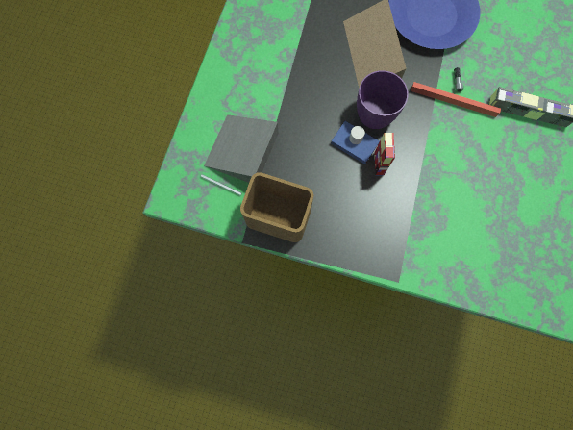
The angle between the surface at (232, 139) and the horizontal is 27°.
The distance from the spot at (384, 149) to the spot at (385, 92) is 13.5 centimeters.
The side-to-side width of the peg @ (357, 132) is 2.1 centimeters.
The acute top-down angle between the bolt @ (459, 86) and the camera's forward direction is 0°.
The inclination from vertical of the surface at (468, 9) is 64°.
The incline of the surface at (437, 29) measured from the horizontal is 0°.
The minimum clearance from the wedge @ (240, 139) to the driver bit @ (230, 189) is 1.4 centimeters.
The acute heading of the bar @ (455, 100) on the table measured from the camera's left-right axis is 19°.
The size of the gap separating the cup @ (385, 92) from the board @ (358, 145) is 1.2 centimeters.
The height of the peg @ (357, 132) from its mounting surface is 2.5 centimeters.
